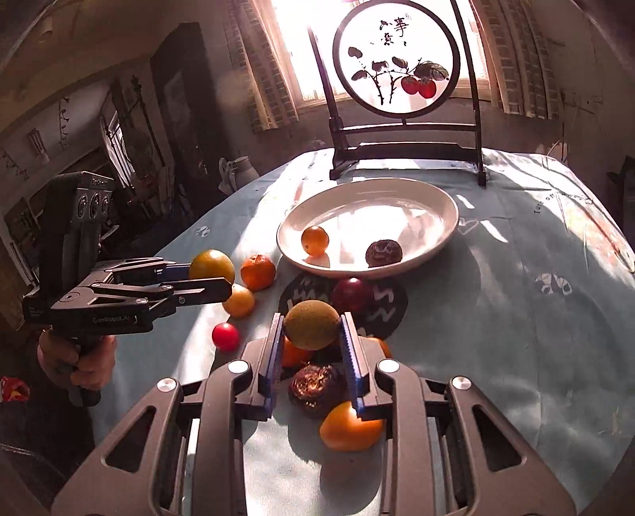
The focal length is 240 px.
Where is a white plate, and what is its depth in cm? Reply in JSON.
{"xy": [411, 212], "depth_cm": 35.2}
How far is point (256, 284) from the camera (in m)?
0.30
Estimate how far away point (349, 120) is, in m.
1.08
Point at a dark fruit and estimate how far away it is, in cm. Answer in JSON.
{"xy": [316, 389], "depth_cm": 16.1}
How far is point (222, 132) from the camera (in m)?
1.49
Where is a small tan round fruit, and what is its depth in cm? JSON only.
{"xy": [312, 325], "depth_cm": 10.8}
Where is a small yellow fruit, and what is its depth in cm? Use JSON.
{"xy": [241, 301], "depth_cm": 26.3}
